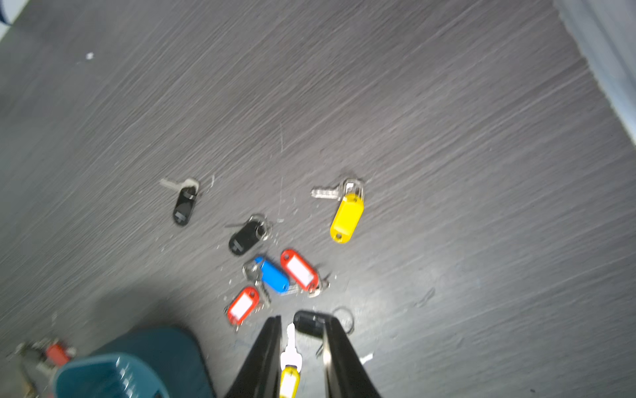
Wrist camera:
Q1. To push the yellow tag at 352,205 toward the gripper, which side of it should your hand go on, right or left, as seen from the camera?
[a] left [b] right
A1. b

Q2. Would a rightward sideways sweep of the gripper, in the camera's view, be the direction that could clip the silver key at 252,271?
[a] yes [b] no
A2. b

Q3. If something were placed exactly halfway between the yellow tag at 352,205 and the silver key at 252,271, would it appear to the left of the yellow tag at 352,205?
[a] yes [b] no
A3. a

